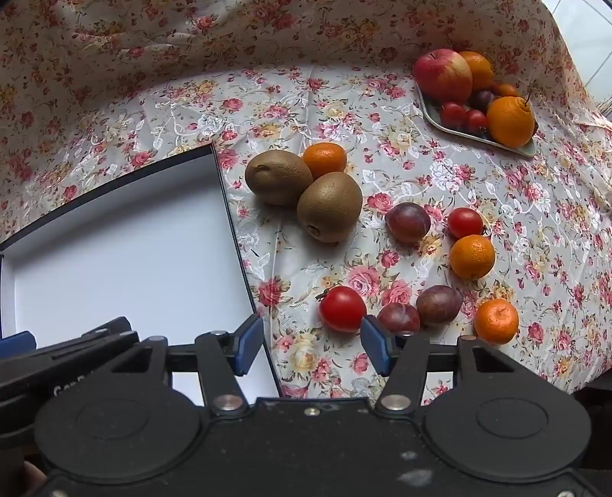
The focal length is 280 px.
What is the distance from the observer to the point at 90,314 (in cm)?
20.2

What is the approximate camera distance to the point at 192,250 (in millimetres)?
229

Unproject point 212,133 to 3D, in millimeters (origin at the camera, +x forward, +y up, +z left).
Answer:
(275, 126, 110)

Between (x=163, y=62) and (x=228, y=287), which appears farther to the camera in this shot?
(x=163, y=62)

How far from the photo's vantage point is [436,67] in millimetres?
256

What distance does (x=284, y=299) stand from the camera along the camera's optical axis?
8.74 inches

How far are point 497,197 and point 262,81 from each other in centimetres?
30.8

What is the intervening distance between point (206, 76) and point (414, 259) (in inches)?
13.47

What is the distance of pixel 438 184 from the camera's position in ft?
0.88

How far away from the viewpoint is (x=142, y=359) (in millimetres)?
71

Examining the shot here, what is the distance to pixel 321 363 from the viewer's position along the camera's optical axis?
8.19 inches

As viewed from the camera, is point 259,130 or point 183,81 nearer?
point 259,130

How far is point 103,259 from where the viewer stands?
219 millimetres

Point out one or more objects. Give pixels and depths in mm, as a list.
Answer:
- plum (407,222): 220 mm
- flowered cloth (306,103): 288 mm
- apple (444,75): 255 mm
- tomato (342,309): 199 mm
- small orange (496,321): 195 mm

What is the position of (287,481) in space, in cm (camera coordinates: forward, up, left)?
(3.6, -3.8, 0.4)

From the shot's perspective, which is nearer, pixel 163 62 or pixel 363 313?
pixel 363 313

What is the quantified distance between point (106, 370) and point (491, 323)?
0.812 feet

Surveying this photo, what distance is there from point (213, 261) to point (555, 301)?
358 mm
